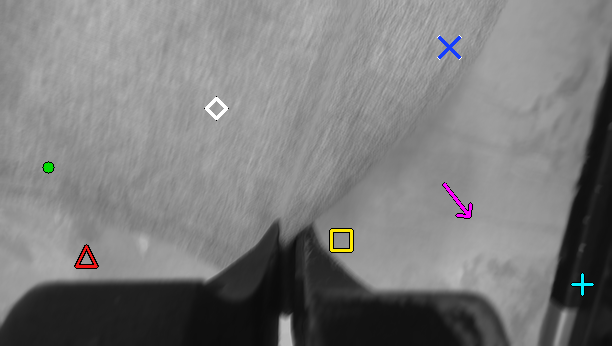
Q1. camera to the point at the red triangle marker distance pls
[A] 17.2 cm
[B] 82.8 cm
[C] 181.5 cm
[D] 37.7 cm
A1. A

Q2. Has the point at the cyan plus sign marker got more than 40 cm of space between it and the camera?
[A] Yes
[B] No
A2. B

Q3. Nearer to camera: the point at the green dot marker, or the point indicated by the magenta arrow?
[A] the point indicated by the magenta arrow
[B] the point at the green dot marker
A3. B

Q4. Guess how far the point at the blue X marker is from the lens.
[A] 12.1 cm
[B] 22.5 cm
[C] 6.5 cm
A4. A

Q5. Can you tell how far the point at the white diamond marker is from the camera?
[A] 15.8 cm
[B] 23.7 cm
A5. A

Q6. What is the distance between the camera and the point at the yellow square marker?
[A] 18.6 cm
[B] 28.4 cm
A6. A

